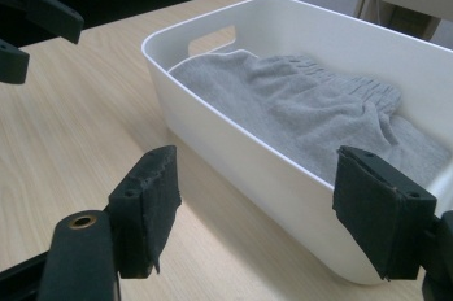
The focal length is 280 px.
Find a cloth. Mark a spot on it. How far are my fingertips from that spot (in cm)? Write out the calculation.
Where the fingertips would meet: at (252, 161), depth ≈ 11.2 cm
Cloth: at (310, 109), depth ≈ 27.2 cm
Ahead = object depth − fingertip depth = 27.2 − 11.2 = 16.0 cm
Right of the fingertips ≈ 6.9 cm
Down from the fingertips ≈ -4.1 cm
Total distance = √(ahead² + right² + down²) = √(16.0² + 6.9² + (-4.1)²) = 17.9 cm
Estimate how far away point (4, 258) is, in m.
0.213
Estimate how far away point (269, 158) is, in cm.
16.8
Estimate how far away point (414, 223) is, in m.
0.067
